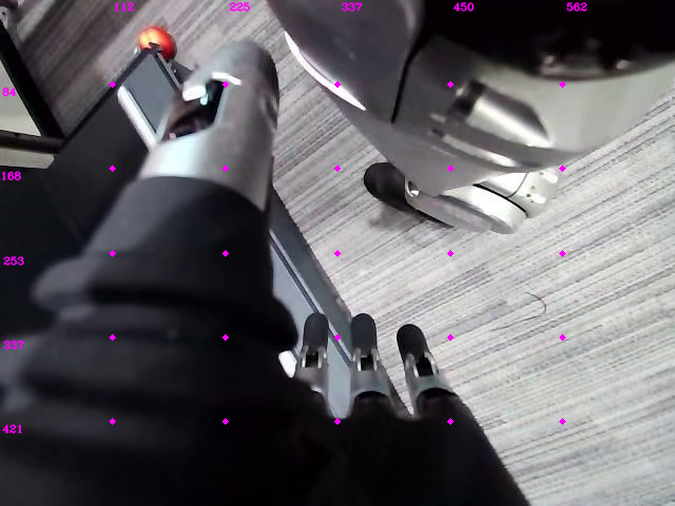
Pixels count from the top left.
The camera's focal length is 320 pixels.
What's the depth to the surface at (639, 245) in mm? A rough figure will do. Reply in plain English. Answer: 478 millimetres or so.
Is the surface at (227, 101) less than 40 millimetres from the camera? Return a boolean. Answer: False
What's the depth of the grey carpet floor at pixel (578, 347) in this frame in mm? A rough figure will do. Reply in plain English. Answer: I'd say 521 millimetres.
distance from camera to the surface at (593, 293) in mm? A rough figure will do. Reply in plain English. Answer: Somewhere near 504 millimetres.
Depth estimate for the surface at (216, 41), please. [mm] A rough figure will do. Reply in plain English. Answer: The camera is 584 millimetres from the surface at (216, 41).
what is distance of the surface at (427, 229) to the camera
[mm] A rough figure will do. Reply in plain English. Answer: About 549 millimetres from the camera.
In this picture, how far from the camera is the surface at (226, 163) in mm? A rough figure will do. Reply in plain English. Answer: The camera is 80 millimetres from the surface at (226, 163).
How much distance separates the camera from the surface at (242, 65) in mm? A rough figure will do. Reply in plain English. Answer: Looks like 103 millimetres.
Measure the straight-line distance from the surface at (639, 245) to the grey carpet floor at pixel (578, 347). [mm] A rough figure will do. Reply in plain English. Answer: roughly 183 millimetres
